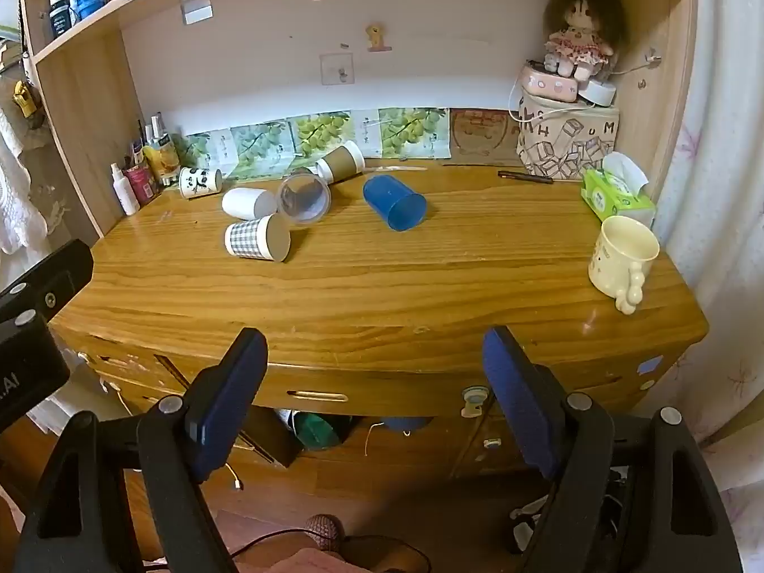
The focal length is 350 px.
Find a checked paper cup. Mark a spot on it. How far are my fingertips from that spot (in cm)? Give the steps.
Where the fingertips would meet: pixel (379, 335), depth ≈ 12.9 cm
Checked paper cup: pixel (258, 238), depth ≈ 46.3 cm
Forward = object depth - fingertip depth = 46.3 - 12.9 = 33.4 cm
Right of the fingertips ≈ -16.5 cm
Down from the fingertips ≈ -3.8 cm
Distance = sqrt(forward^2 + right^2 + down^2) = sqrt(33.4^2 + (-16.5)^2 + (-3.8)^2) = 37.4 cm
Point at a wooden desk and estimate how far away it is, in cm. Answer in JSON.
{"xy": [371, 286], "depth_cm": 45.0}
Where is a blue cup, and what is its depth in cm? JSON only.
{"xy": [394, 203], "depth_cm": 50.1}
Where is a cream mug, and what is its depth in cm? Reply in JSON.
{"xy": [620, 262], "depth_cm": 34.8}
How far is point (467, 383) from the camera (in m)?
0.359
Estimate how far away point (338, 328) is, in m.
0.401
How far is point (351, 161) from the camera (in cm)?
64.9
